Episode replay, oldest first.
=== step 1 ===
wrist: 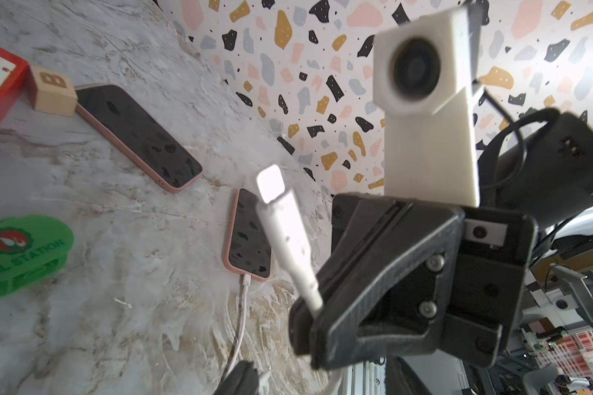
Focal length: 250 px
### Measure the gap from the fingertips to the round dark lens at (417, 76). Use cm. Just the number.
12.0

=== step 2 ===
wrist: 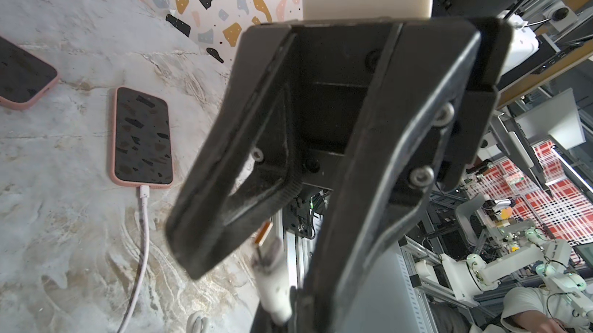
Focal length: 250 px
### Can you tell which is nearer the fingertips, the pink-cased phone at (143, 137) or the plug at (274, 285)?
plug

